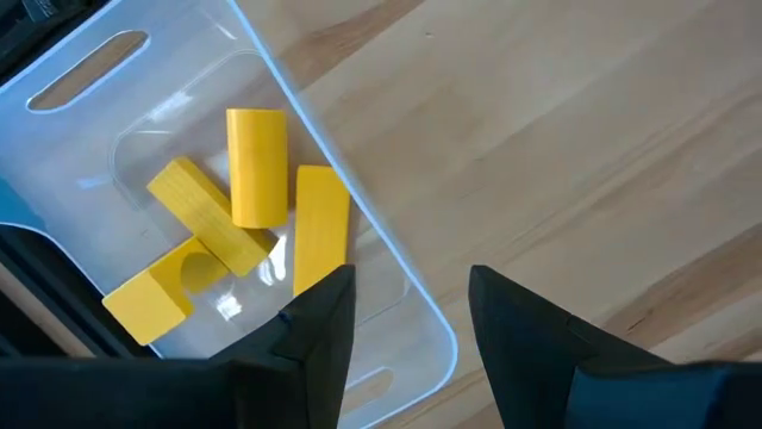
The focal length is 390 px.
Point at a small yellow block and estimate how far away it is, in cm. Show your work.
Position in the image: (322, 234)
Edges: (296, 230), (347, 231)
Apparent size = sqrt((347 - 296)**2 + (231 - 230)**2) = 51 px
Real size ~ 2.9 cm
Distance = focal length * real size / apparent size = 390 * 2.9 / 51 = 22.2 cm
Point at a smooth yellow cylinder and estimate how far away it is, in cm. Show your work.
Position in the image: (257, 144)
Edges: (256, 110), (261, 228)
Apparent size = sqrt((261 - 256)**2 + (228 - 110)**2) = 118 px
Real size ~ 6.0 cm
Distance = focal length * real size / apparent size = 390 * 6.0 / 118 = 19.8 cm
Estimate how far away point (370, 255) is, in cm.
24.3
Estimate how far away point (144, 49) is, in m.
0.209
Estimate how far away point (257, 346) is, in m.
0.062
